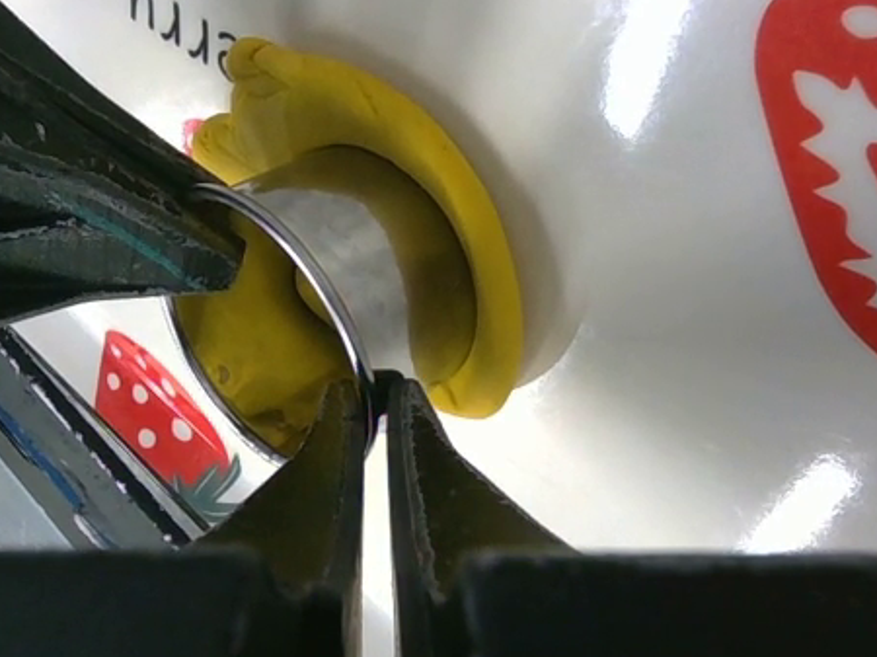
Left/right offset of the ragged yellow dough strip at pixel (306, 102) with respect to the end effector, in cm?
1.5 centimetres to the left

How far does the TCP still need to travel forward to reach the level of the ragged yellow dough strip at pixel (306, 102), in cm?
4.6 centimetres

